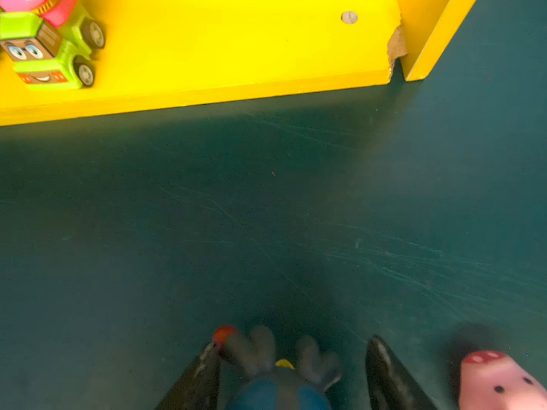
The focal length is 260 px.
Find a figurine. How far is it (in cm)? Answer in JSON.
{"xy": [50, 37], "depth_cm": 12.1}
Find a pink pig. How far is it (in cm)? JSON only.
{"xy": [498, 386], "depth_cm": 10.1}
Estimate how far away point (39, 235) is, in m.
0.13
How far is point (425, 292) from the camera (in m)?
0.12
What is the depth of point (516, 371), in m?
0.10
